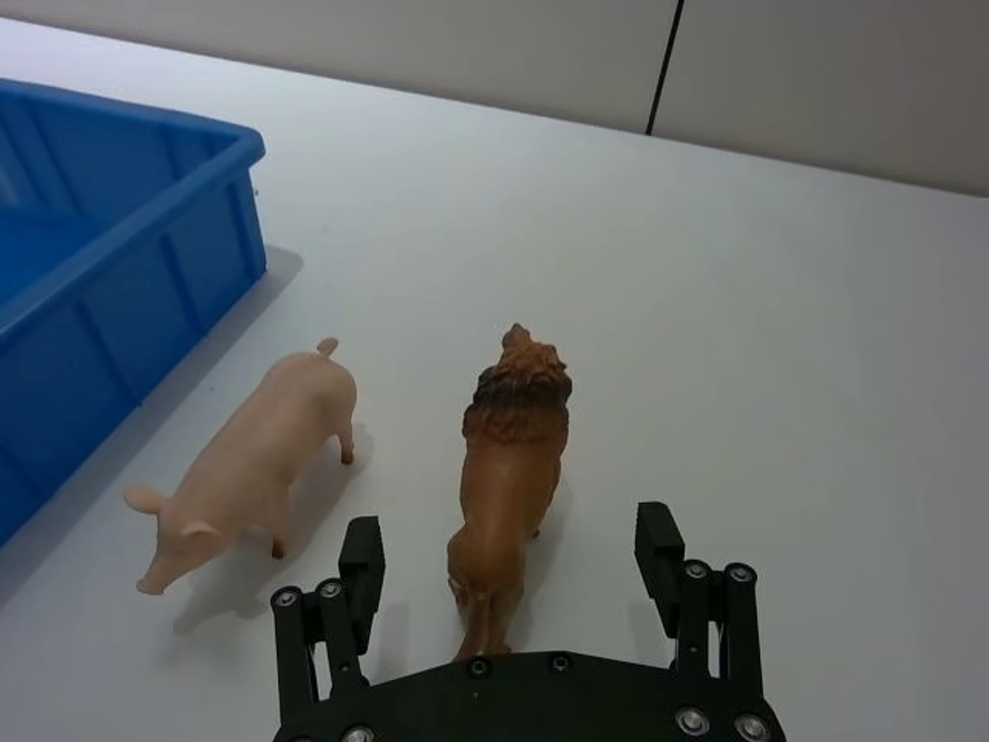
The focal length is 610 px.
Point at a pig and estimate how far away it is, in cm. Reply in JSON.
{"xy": [265, 466], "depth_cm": 18.6}
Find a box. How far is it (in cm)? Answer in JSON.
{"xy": [141, 232], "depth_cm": 22.0}
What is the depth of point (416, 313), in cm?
30.8
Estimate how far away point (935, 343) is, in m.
0.314
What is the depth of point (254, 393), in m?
0.200
